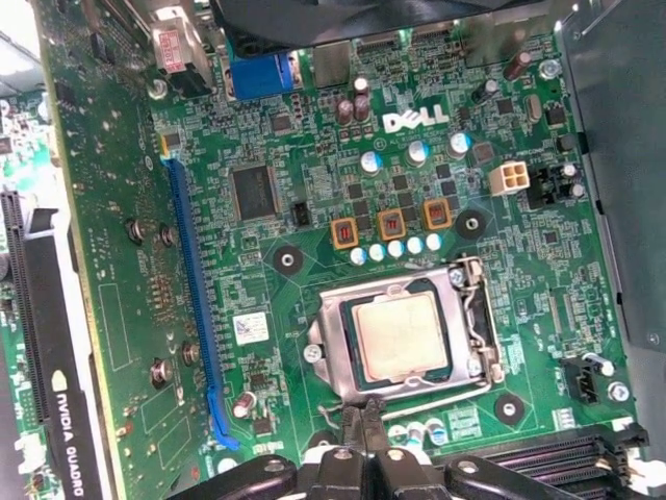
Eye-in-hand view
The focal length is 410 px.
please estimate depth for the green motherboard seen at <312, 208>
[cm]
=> 16.6 cm
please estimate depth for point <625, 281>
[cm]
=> 16.9 cm
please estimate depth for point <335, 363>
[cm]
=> 16.0 cm
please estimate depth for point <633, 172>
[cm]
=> 15.4 cm
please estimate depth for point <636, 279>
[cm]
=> 16.3 cm
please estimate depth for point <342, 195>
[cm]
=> 16.6 cm
